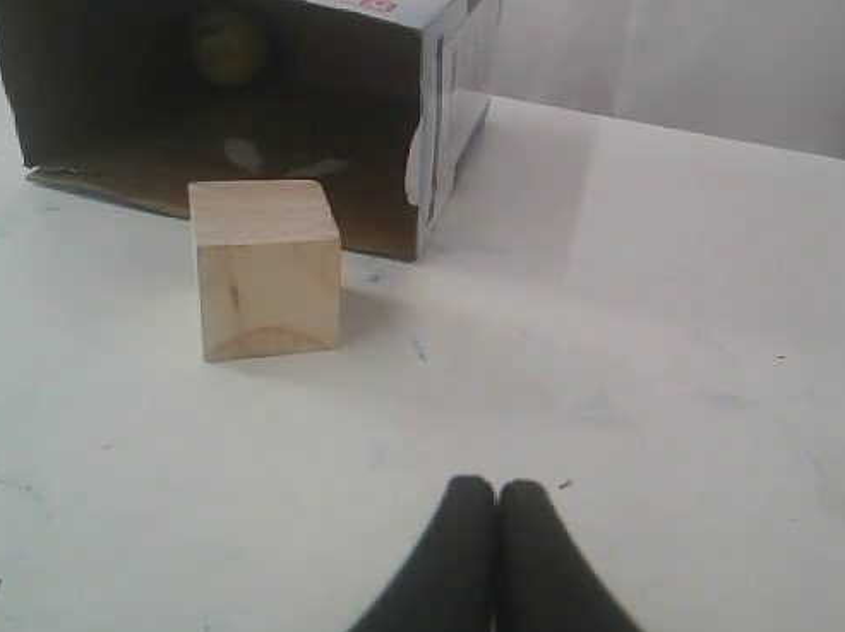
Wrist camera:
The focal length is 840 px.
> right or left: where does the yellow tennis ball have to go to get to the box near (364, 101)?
right
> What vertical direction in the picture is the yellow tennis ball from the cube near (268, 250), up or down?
up
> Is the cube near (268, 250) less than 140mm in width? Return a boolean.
true
